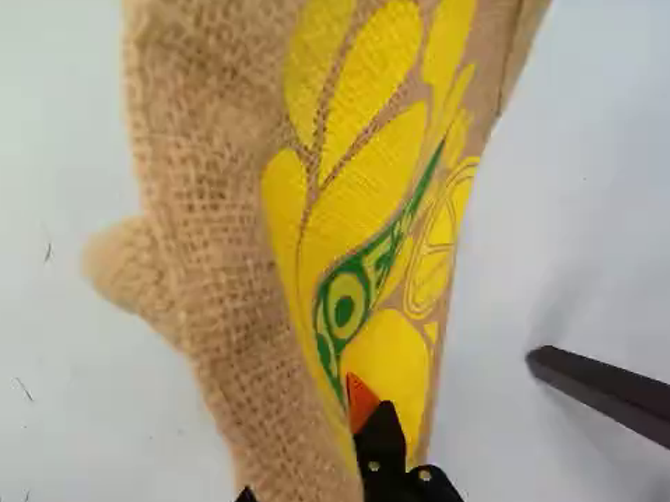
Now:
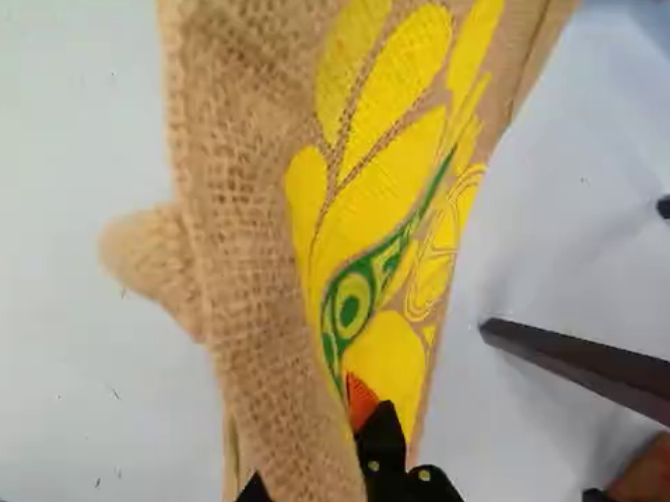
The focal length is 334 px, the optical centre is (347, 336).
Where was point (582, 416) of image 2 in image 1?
[633, 479]
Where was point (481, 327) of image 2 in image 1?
[528, 356]
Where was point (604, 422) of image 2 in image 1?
[656, 489]
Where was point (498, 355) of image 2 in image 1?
[547, 393]
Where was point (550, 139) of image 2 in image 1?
[652, 119]
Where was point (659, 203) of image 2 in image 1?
out of view
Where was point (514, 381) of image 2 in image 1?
[559, 428]
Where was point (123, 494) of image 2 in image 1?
out of view
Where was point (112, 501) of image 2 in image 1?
out of view
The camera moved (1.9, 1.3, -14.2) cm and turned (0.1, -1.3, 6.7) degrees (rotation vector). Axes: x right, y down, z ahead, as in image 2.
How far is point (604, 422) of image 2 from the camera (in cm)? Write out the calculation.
In image 1: (656, 489)
Lens distortion: too large to triangulate
Depth by eye ~ 63.3 cm
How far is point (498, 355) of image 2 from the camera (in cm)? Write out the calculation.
In image 1: (547, 393)
Lens distortion: small
Corrected for the turn = (547, 393) rotated by (-0.1, 1.3, -6.7) degrees = (563, 370)
Parallax in x = 563 - 498 = 65 px
Pixels from centre = 563 - 347 = 216 px
Depth = (focal length * move right - pixels from centre * move ahead) / parallax = (334 * 1.9 - 216 * (-14.2)) / 65 = (634.6 - (-3067.2)) / 65 = 3701.8 / 65 = 57.0 cm
